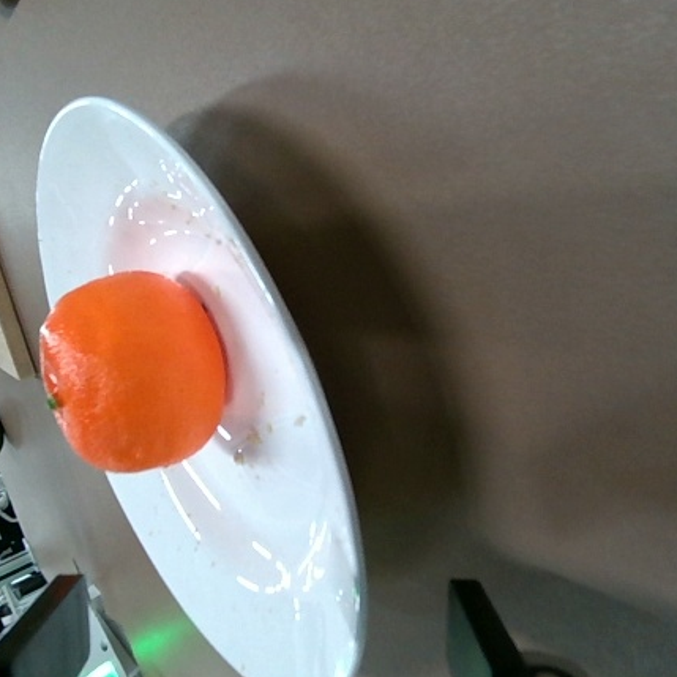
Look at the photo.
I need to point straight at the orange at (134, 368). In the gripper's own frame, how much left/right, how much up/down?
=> You'd move 4.4 centimeters left and 5.7 centimeters up.
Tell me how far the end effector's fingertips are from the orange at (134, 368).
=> Something like 7.9 centimeters.
